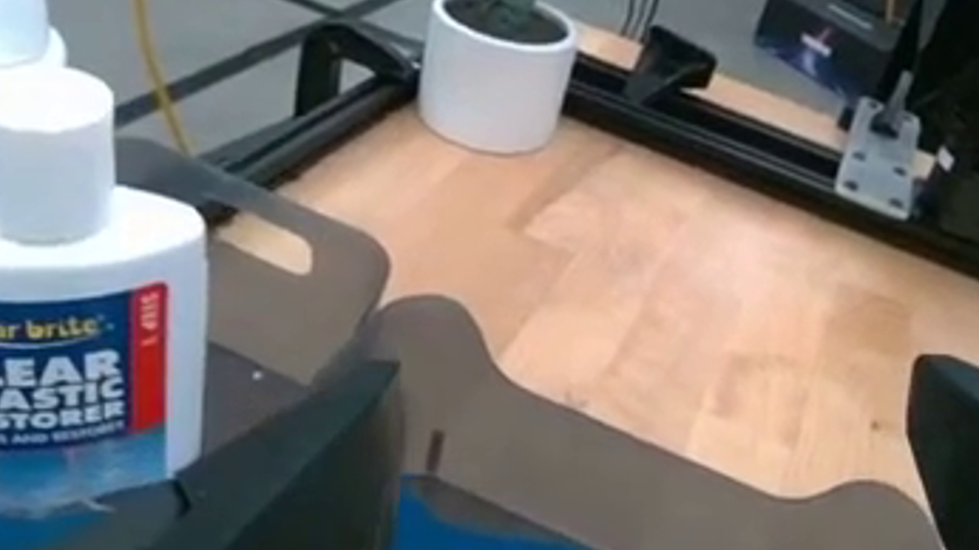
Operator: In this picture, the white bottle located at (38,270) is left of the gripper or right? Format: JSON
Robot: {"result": "left"}
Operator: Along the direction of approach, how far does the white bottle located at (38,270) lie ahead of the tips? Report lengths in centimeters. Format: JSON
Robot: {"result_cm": 7.9}
